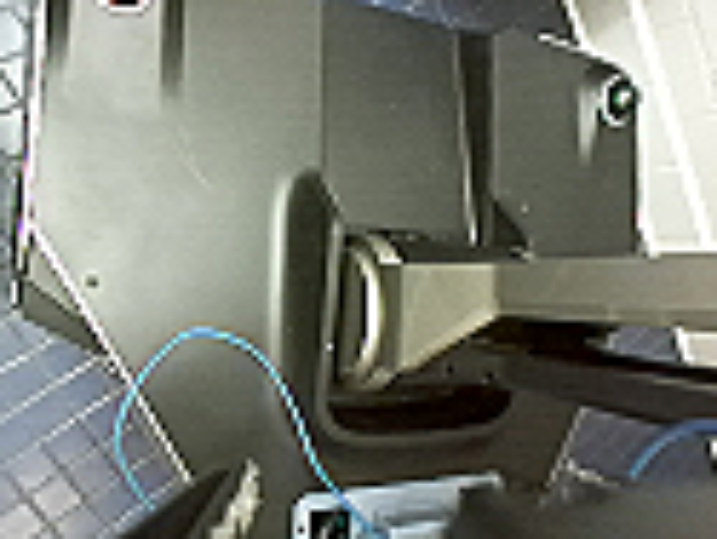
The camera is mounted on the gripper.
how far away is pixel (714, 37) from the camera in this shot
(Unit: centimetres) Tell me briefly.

Looking through the camera, pixel (714, 37) is about 87.9cm away.

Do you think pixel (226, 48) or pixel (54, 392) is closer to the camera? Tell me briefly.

Of pixel (54, 392) and pixel (226, 48), the one nearer the lens is pixel (226, 48).

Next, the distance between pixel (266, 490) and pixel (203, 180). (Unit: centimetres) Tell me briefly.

A string stretched from pixel (266, 490) to pixel (203, 180) would measure 25.7cm.

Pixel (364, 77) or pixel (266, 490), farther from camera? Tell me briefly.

Between pixel (266, 490) and pixel (364, 77), the one that lies farther from the camera is pixel (364, 77).

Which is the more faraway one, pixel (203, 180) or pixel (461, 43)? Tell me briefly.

Depth comparison of pixel (203, 180) and pixel (461, 43): the farther is pixel (461, 43).

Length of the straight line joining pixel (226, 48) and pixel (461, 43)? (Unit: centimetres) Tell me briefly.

Pixel (226, 48) and pixel (461, 43) are 28.7cm apart.

